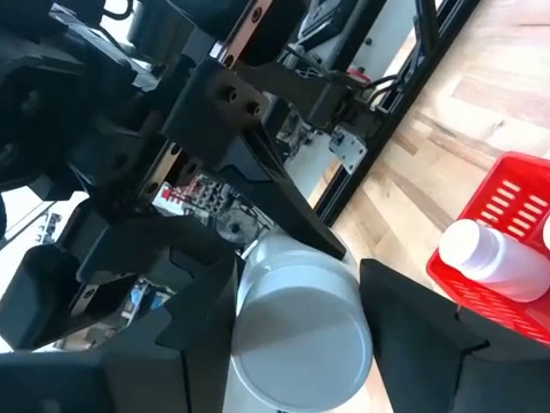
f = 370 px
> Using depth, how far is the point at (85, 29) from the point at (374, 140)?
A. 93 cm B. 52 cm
B
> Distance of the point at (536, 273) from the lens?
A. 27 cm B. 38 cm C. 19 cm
A
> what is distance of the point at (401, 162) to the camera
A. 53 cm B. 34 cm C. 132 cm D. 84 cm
A
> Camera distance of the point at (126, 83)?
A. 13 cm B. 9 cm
A
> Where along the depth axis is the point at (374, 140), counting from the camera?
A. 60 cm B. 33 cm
A
